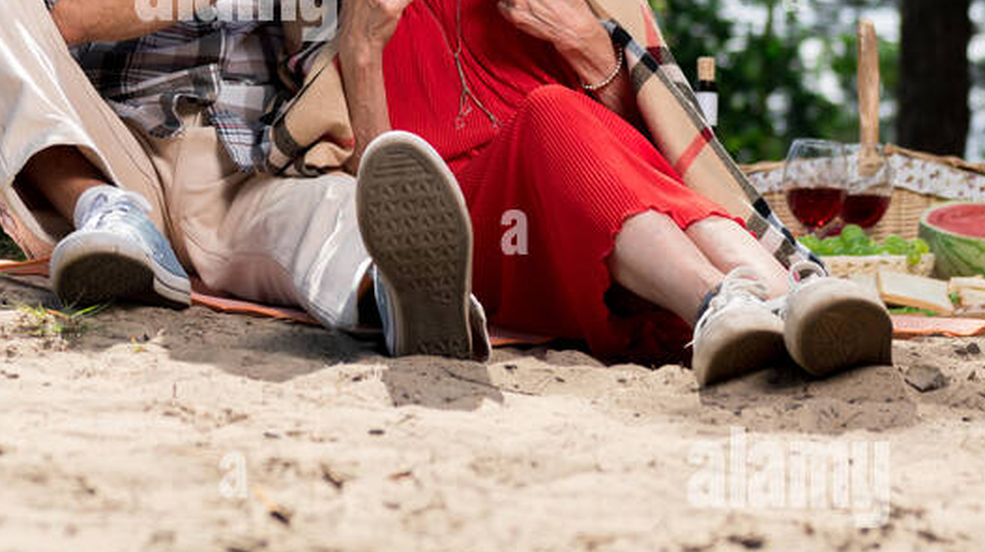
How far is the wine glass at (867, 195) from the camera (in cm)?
548.8
